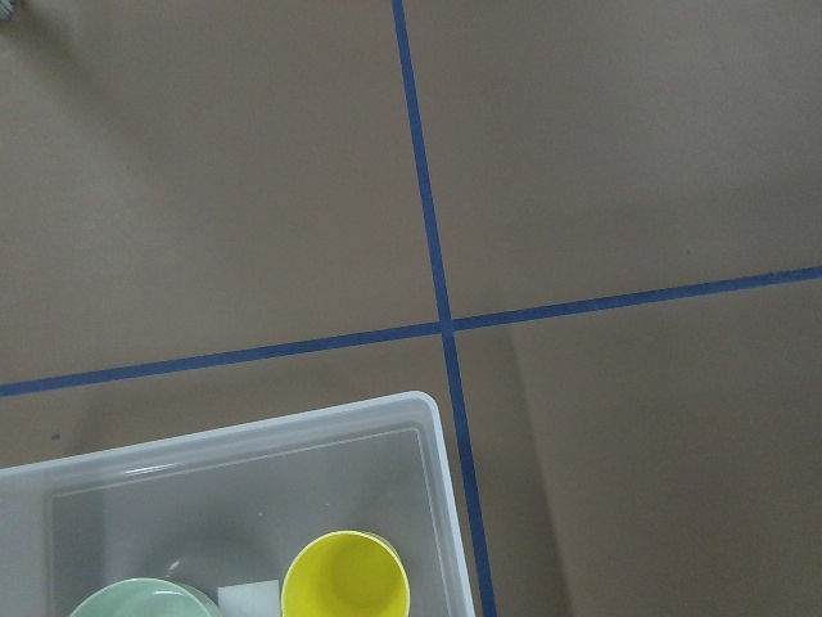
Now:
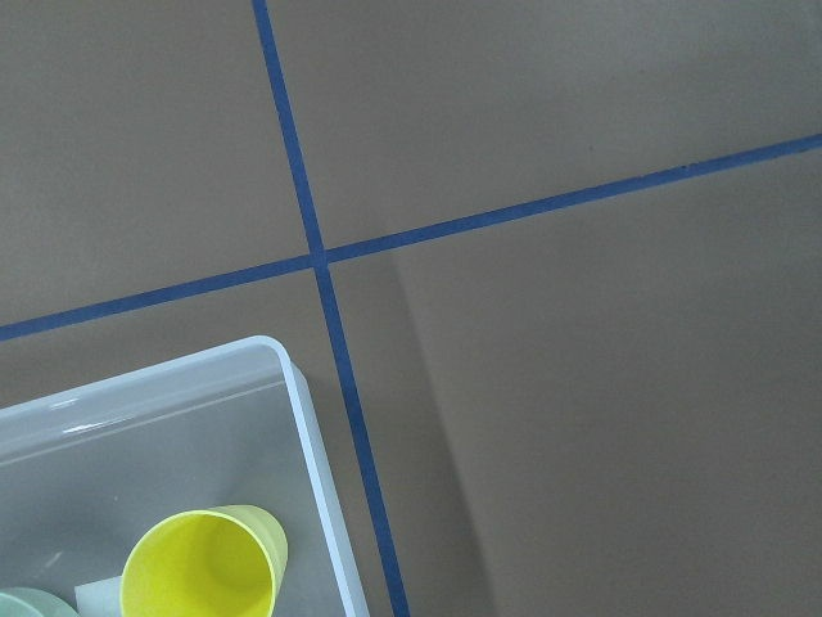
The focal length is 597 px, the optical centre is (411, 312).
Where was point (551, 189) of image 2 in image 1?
[652, 284]
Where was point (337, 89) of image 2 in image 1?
[471, 185]
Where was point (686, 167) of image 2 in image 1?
[774, 275]
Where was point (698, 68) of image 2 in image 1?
[788, 189]
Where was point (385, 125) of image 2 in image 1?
[511, 218]
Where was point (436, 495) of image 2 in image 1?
[534, 544]
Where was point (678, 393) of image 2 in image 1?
[759, 476]
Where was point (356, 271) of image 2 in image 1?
[477, 340]
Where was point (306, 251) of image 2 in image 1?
[436, 319]
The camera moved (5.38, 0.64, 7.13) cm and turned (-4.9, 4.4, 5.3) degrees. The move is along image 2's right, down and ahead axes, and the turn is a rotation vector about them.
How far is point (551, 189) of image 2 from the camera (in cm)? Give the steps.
Same point in image 1: (652, 284)
Lens distortion: small
With the camera's turn undone = (652, 284) rotated by (4.9, -4.4, -5.3) degrees = (596, 214)
Parallax in x = 596 − 551 = 45 px
Pixels from centre = 596 − 411 = 185 px
Depth = (focal length × move right − pixels from centre × move ahead) ÷ parallax = (597 × 5.38 − 185 × 7.13) ÷ 45 = (3211.86 − 1319.05) ÷ 45 = 1892.81 ÷ 45 = 42.1 cm
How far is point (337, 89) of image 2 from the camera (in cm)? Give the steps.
Same point in image 1: (471, 185)
Lens distortion: small
With the camera's turn undone = (471, 185) rotated by (4.9, -4.4, -5.3) degrees = (411, 128)
Parallax in x = 411 − 337 = 74 px
Pixels from centre = 411 − 411 = 0 px
Depth = (focal length × move right − pixels from centre × move ahead) ÷ parallax = (597 × 5.38 − 0 × 7.13) ÷ 74 = (3211.86 − 0) ÷ 74 = 3211.86 ÷ 74 = 43.4 cm
